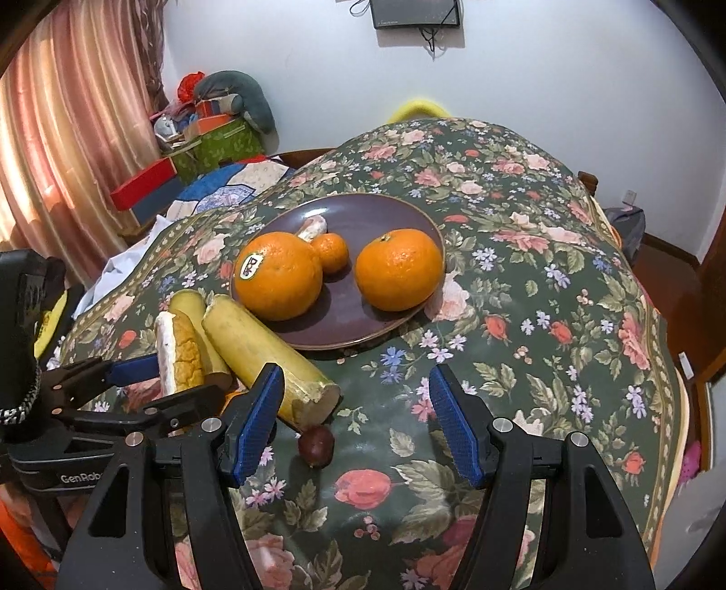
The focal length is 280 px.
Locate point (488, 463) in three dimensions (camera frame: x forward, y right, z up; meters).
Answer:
(0.060, 0.036, -0.044)

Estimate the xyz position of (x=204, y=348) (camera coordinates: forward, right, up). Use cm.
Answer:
(17.3, -10.4, -3.3)

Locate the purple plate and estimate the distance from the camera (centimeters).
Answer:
(363, 218), 28.7 centimeters

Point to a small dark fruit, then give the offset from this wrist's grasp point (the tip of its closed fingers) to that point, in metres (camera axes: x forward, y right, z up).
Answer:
(316, 444), offset (0.008, -0.022, -0.041)

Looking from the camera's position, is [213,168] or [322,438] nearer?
[322,438]

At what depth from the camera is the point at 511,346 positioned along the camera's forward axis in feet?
0.554

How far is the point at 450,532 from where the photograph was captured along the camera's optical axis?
3.89 inches

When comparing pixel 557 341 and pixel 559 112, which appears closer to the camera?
pixel 557 341

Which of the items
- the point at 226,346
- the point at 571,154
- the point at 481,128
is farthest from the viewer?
the point at 571,154

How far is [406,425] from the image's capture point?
0.147 meters

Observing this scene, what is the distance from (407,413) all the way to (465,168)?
44.1 cm

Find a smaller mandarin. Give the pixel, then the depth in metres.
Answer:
[331,252], 0.230 metres

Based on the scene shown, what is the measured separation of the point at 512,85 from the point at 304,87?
1090 millimetres

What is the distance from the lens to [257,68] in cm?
116.0

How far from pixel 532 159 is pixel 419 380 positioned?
525mm

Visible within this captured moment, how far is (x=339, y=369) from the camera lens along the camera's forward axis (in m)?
0.182

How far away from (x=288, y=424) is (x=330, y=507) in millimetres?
57

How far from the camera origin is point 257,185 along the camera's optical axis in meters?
0.888

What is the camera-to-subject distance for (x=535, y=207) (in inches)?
12.34

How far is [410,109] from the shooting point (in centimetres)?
114.6

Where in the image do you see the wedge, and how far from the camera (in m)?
(179,349), 0.144 m
